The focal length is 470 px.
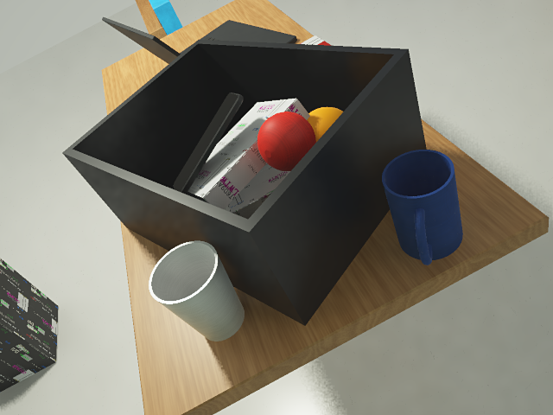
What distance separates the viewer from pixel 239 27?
1.206 m

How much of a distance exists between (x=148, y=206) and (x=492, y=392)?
953 mm

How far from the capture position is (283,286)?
19.47 inches

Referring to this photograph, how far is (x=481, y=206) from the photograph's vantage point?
573 mm

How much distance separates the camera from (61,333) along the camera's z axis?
1.767 meters

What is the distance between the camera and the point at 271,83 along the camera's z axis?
2.454 feet

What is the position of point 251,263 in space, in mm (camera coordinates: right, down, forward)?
(-27, 59, 500)

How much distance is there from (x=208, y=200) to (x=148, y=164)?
0.893 feet

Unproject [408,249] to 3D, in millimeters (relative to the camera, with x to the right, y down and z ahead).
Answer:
(154, 49, 552)

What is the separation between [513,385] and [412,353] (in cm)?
24.3

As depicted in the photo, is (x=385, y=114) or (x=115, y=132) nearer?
(x=385, y=114)

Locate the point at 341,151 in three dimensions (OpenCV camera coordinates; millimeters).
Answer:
(70, -60, 508)

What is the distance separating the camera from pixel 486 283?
1.307m

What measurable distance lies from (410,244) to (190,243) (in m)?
0.254

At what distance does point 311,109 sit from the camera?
0.732m

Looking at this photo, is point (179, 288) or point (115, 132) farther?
point (115, 132)

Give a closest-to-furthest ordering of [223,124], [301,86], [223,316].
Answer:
1. [223,316]
2. [223,124]
3. [301,86]

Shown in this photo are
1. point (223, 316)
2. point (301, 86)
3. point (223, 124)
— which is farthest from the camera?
point (301, 86)

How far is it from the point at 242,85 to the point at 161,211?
0.322 m

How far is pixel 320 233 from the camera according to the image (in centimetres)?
51.8

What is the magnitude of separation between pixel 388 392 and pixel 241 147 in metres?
0.876

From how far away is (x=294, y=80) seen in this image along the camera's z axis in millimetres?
708
